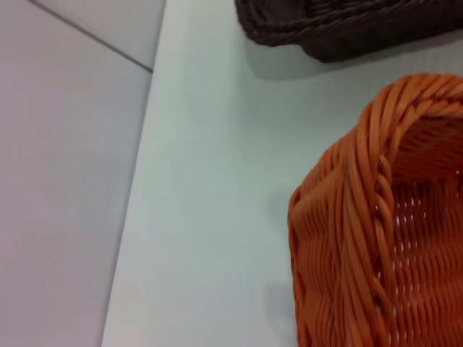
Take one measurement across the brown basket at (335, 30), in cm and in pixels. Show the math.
True span ≈ 17.1 cm
Edge pixels: (244, 31), (451, 31)
Span in the image = 451 - 244 = 207 px
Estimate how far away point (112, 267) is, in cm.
50.6
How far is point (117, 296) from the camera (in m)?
0.50
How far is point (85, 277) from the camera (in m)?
0.47
